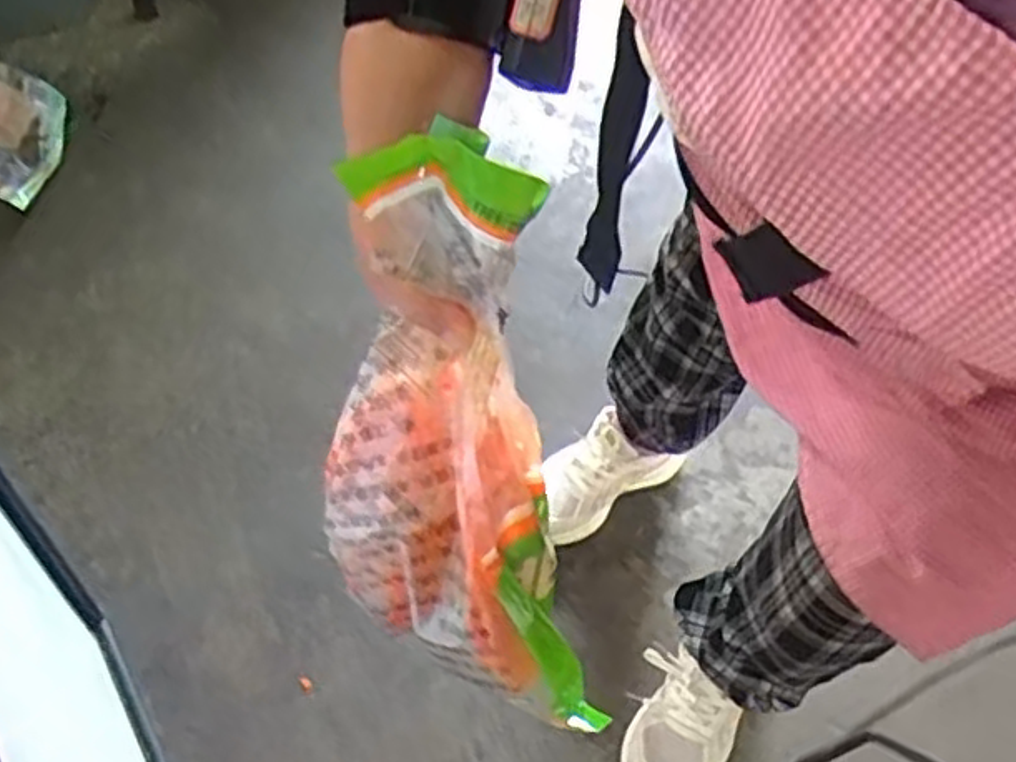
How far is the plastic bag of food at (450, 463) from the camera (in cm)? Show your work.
Endpoints: (446, 116), (516, 700)
True span ≈ 33.6 cm
Span in pixels = sqrt((516 - 446)^2 + (700 - 116)^2) = 588 px
Focal length ≈ 970 px
Depth = focal length * true span / span in pixels = 970 * 33.6 / 588 = 55.4 cm
